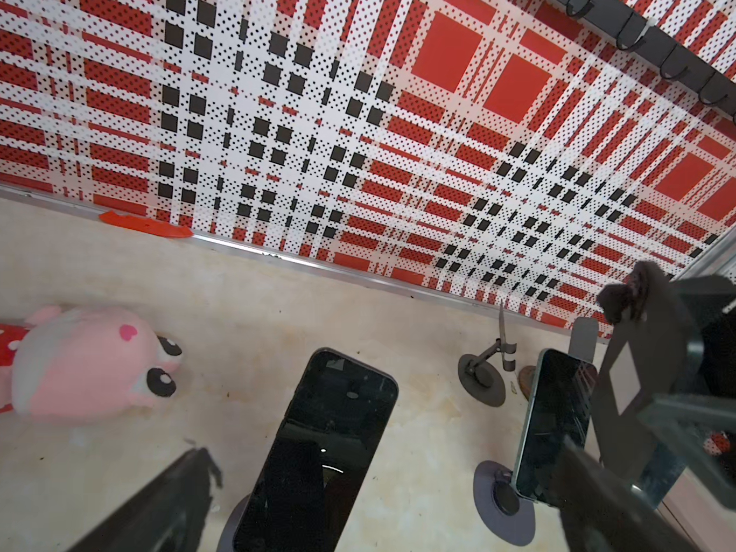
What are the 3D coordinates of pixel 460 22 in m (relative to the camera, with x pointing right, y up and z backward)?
(0.113, 0.289, -0.429)

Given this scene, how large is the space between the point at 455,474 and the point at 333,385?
0.850 feet

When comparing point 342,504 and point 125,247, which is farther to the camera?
point 125,247

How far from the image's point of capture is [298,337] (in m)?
0.489

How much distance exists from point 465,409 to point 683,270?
0.600 metres

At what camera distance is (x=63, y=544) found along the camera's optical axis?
0.282m

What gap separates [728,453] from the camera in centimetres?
19.2

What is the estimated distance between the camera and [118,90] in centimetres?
45.0

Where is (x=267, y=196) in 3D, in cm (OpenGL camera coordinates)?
(-15.5, 11.8, -57.1)

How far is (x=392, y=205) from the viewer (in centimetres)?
60.4

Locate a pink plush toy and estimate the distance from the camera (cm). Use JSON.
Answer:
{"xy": [26, 369], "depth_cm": 28.1}

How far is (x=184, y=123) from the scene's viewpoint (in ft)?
1.591

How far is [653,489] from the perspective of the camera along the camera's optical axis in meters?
0.428

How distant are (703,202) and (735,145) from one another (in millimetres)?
102

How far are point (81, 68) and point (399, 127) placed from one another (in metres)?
0.391

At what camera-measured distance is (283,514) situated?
266 mm

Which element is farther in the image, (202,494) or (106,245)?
(106,245)

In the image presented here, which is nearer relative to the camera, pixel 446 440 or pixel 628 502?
pixel 628 502
